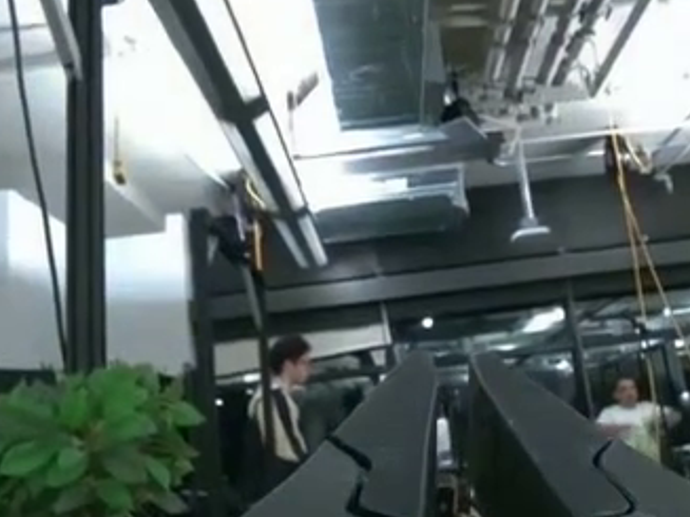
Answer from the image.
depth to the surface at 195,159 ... 3840 millimetres
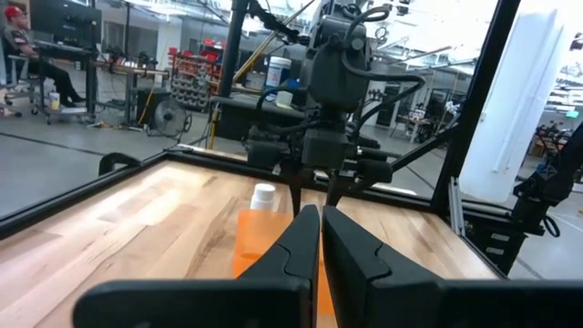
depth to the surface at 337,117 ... 338 millimetres
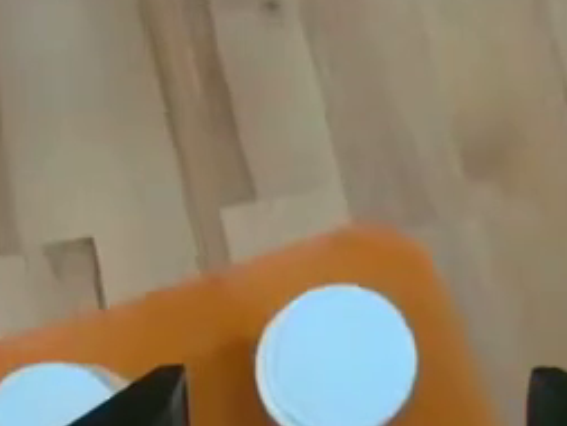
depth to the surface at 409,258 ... 250 millimetres
